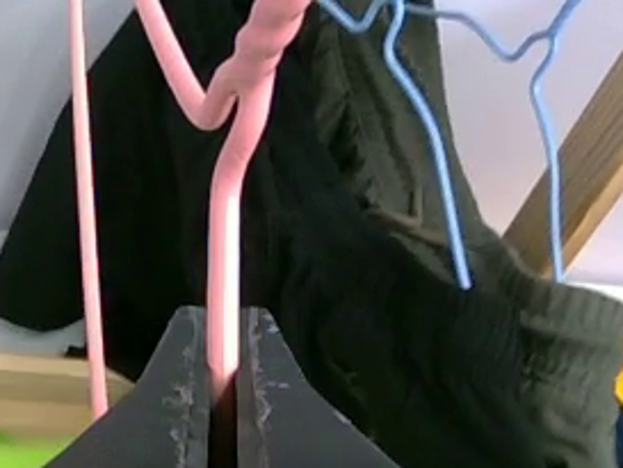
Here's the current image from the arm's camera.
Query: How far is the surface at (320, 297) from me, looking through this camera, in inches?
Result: I'd say 17.9 in.
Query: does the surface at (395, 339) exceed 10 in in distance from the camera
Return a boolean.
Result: true
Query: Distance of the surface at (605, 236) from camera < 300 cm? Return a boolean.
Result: true
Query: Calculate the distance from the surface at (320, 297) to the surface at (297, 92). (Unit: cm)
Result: 15.4 cm
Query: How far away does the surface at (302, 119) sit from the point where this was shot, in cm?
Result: 49.6 cm from the camera.
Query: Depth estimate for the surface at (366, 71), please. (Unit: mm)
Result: The surface at (366, 71) sits about 541 mm away.
